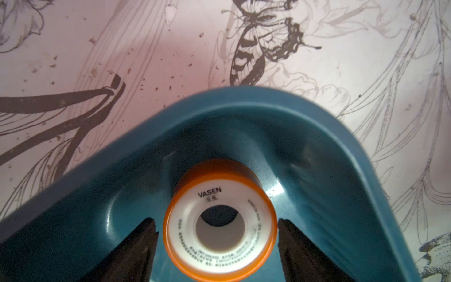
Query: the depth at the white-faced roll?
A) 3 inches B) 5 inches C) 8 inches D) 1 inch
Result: B)
